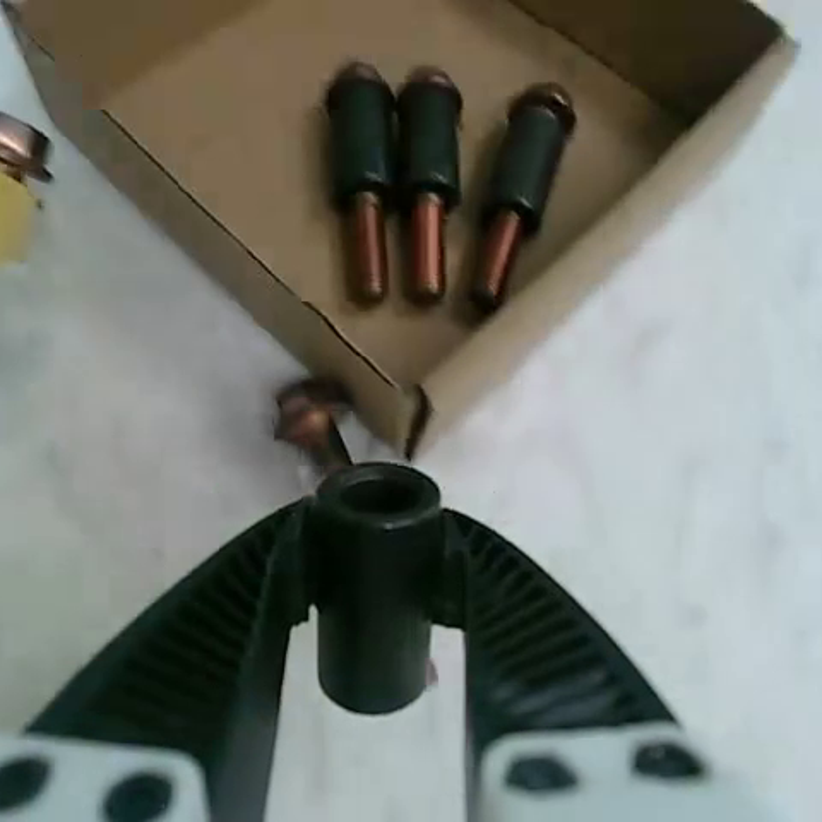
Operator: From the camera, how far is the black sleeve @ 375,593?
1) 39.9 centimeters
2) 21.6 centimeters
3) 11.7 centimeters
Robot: 3
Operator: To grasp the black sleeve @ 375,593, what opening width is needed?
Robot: 1.8 centimeters
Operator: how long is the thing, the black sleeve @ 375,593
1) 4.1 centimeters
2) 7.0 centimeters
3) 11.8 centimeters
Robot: 1
